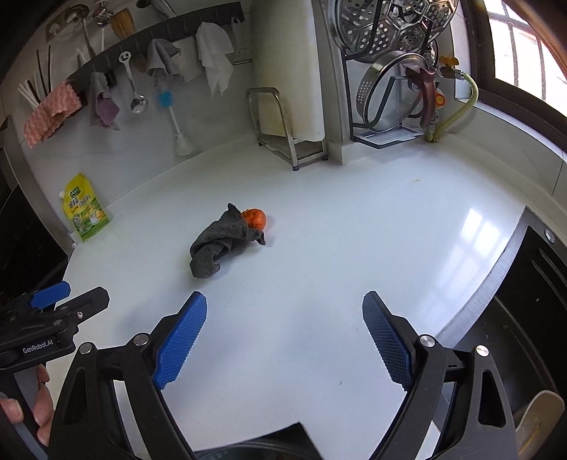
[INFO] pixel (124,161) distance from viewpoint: 427 millimetres.
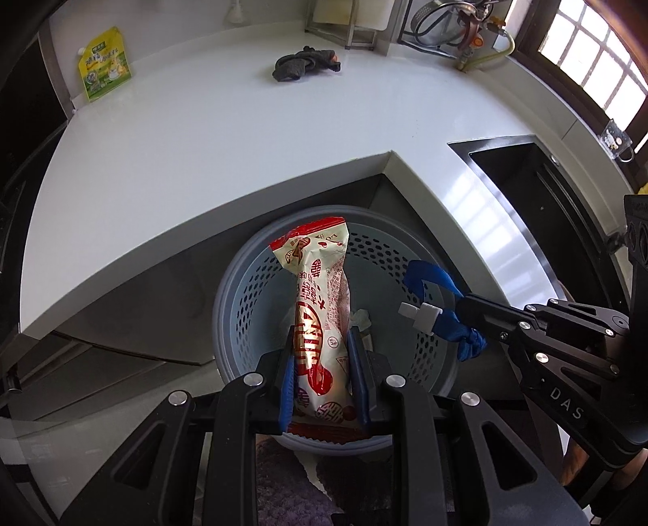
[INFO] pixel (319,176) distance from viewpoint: 221 millimetres.
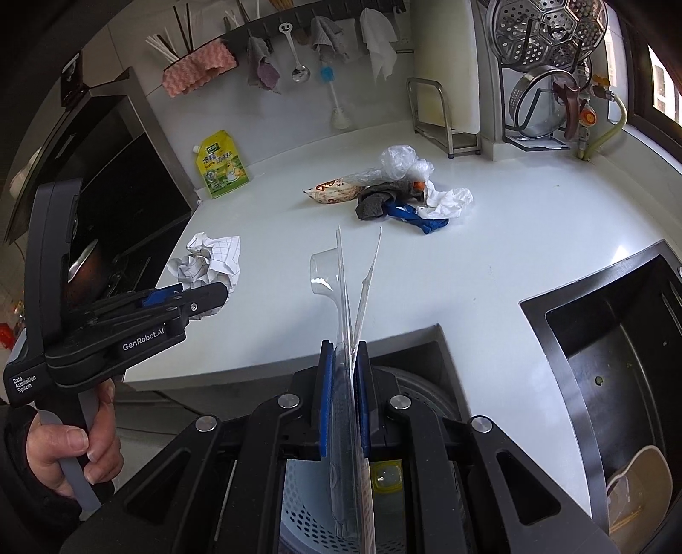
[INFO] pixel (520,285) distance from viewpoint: 246 millimetres.
